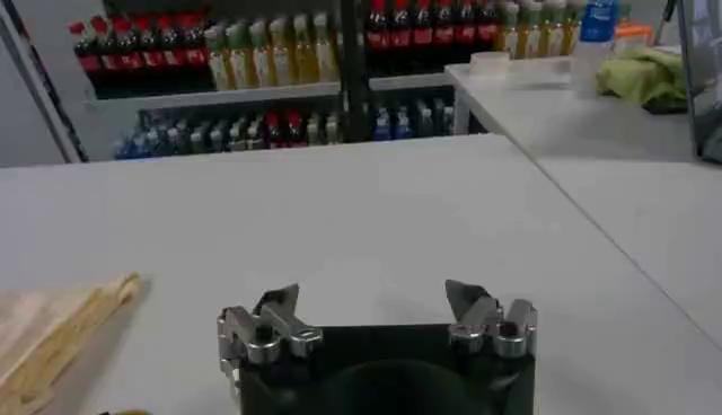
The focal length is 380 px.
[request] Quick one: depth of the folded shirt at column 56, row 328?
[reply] Approximately 0.9ft
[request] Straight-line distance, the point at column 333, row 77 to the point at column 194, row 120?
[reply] Approximately 2.0ft
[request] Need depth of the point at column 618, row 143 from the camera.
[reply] Approximately 1.8ft
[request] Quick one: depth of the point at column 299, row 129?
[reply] Approximately 4.4ft
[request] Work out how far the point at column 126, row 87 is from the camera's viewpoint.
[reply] Approximately 4.2ft
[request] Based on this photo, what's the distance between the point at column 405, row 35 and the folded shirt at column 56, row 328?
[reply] Approximately 3.9ft
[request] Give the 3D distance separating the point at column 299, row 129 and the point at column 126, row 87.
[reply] Approximately 2.0ft
